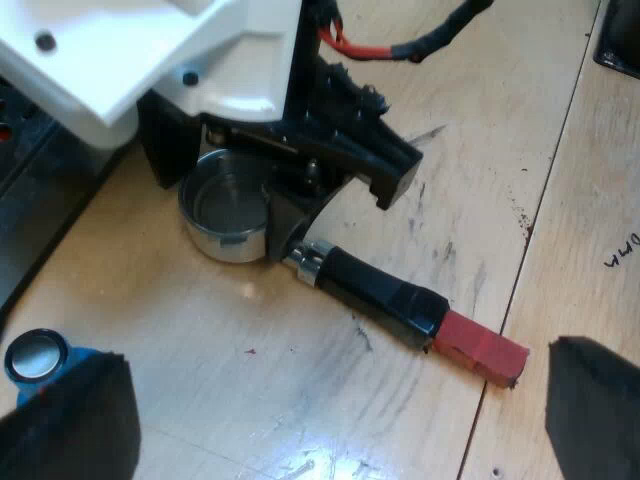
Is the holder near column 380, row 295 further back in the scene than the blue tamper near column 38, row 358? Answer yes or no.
yes
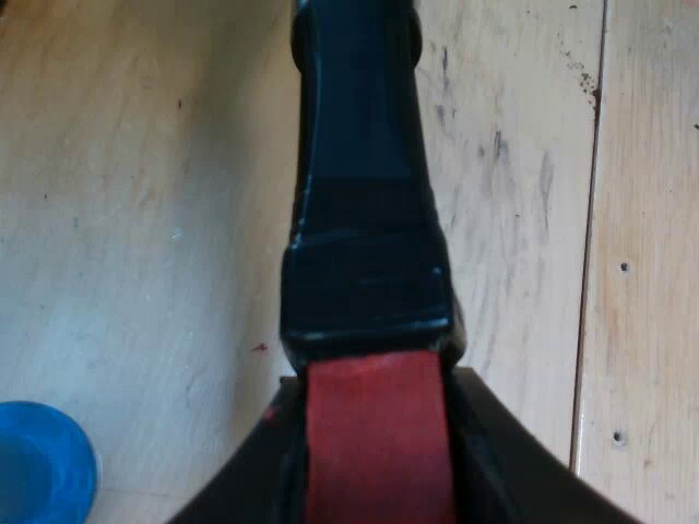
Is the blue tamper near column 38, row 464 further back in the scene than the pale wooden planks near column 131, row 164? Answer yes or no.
no
